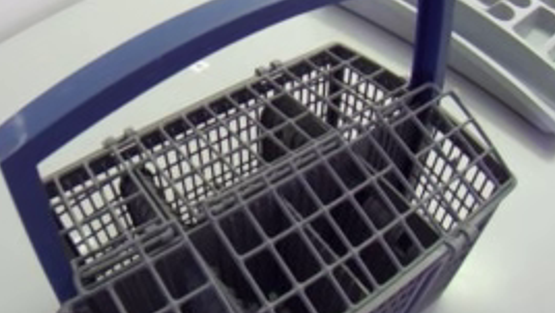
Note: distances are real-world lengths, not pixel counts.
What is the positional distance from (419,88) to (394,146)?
0.038 m

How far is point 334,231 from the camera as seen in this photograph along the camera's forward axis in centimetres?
21.6

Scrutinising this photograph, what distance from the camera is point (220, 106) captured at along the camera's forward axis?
0.267 metres

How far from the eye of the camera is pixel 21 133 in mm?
118

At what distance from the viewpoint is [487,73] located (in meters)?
0.440

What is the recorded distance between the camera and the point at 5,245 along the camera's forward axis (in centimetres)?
32.6

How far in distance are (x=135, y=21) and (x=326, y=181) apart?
423 millimetres

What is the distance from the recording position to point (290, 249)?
0.210 meters

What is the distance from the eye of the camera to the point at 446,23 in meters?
0.223

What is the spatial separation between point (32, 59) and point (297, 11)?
0.474m

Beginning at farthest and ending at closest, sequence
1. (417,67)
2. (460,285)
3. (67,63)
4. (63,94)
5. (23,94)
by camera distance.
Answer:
(67,63)
(23,94)
(460,285)
(417,67)
(63,94)

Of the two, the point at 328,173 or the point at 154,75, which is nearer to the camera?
the point at 154,75

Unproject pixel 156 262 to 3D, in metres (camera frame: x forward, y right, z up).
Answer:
(0.184, -0.049, -0.043)

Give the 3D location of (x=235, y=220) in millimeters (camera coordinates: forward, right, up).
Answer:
(205, -19, -28)

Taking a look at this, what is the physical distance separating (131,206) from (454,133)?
178 mm

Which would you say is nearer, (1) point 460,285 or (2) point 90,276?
(2) point 90,276

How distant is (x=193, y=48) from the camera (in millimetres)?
136

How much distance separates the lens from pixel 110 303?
18.0 cm

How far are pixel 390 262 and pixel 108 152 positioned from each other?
150 mm

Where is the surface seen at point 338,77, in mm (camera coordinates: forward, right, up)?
(284, 38, 48)

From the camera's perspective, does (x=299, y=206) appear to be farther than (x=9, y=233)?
No

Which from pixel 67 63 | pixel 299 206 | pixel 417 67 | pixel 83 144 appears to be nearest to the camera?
pixel 299 206
